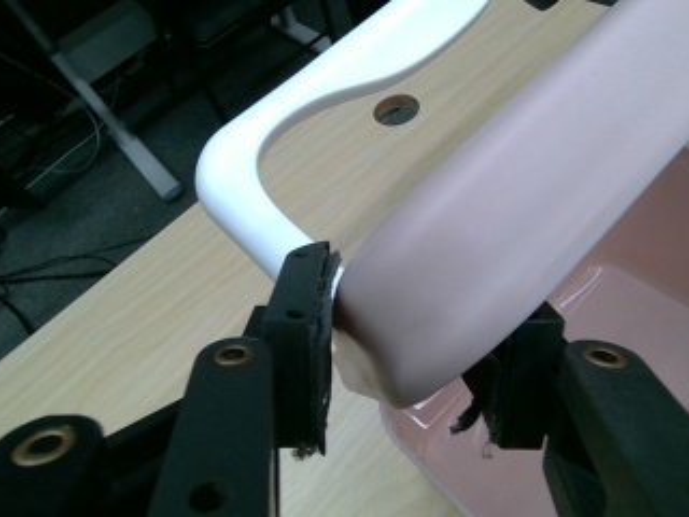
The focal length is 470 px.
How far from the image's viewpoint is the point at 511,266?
0.079 m

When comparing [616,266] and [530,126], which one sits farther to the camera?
[616,266]

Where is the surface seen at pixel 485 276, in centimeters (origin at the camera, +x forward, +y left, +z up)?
(7.8, -2.4, -0.3)

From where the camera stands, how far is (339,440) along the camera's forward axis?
0.331m

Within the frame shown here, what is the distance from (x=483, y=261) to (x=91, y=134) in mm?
1968

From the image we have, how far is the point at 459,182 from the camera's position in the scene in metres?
0.082

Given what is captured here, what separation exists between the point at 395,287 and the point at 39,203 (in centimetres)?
160.5

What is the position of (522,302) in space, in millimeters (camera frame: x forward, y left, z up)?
(78, -30, -7)

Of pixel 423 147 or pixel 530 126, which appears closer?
pixel 530 126

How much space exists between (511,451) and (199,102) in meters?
1.694

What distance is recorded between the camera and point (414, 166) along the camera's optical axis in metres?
0.453

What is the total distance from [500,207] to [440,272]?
1.6cm

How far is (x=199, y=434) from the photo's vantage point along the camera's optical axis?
0.182 feet

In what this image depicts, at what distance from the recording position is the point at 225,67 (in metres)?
1.779

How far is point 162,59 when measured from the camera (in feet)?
5.859

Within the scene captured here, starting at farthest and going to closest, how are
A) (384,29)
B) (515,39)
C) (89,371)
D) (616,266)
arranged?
(515,39) > (89,371) > (616,266) > (384,29)

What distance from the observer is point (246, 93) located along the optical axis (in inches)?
65.24
